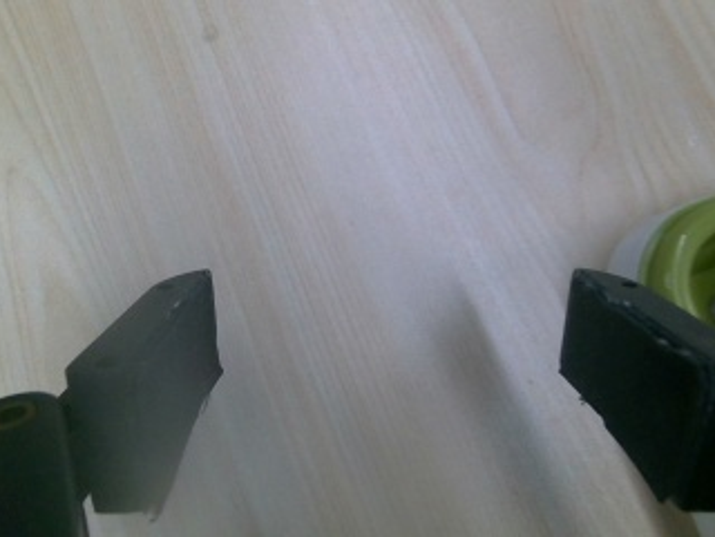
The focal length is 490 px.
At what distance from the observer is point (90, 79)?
165 mm

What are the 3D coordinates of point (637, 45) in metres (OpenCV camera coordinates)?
(0.090, -0.072, 0.157)

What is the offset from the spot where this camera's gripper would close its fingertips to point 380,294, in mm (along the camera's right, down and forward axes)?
(1, 2, 40)

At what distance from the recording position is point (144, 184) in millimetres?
159

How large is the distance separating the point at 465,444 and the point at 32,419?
0.117 metres

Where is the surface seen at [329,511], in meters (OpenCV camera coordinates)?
(-0.009, 0.073, 0.146)

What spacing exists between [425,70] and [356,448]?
0.122 m

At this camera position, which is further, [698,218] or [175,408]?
[698,218]

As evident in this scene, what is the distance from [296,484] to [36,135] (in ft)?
0.475

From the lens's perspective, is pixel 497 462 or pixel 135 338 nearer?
pixel 135 338

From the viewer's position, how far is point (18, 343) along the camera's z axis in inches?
6.11

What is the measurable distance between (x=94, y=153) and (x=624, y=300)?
0.161 metres

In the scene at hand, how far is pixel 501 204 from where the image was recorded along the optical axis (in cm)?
15.4

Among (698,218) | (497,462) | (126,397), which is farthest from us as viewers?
(497,462)

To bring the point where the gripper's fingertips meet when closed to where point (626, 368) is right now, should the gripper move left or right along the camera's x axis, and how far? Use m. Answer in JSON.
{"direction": "right", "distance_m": 0.037}

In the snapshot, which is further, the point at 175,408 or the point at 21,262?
the point at 21,262

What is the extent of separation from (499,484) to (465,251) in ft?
0.230

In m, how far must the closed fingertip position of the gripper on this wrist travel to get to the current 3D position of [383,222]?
0.047

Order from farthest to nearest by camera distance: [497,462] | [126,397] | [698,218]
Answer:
[497,462], [698,218], [126,397]

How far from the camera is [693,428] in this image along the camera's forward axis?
67mm

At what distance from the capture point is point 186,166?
159mm

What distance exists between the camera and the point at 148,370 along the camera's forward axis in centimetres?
7.0

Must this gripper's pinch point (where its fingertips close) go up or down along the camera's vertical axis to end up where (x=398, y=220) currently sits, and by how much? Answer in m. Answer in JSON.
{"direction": "up", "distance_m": 0.022}

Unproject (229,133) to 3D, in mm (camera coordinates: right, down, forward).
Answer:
(-43, -45, 160)

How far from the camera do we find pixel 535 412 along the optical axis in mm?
146

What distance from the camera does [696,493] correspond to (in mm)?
69
